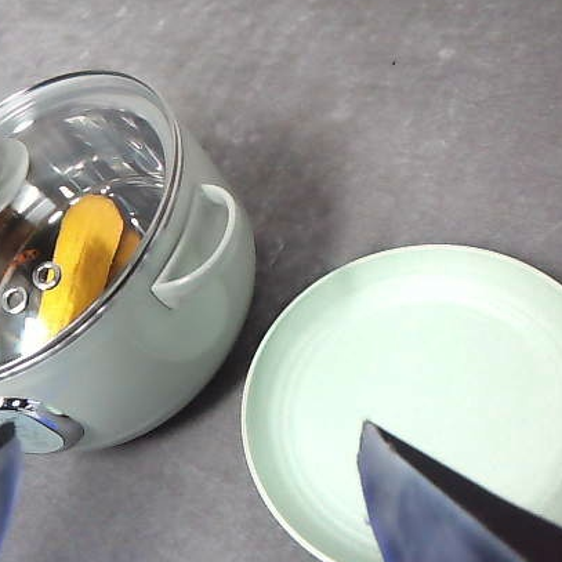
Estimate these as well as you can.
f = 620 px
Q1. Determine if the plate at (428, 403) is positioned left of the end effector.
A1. No

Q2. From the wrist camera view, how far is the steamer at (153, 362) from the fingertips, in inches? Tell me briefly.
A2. 9.5 inches, roughly.

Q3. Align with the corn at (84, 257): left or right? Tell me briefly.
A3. Hmm, left.

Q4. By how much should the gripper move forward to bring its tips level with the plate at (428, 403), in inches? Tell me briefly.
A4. 8.1 inches forward.

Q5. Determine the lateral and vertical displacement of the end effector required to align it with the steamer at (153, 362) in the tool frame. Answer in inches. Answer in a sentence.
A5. It's 0.8 inches left and 3.5 inches down.

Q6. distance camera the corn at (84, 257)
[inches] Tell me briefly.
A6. Estimated at 17.1 inches.

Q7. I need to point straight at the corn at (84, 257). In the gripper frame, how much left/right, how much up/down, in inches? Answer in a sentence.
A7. Shift 2.9 inches left and 1.8 inches down.

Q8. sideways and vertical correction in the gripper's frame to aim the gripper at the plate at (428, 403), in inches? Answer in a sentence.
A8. Move 5.5 inches right and 4.2 inches down.

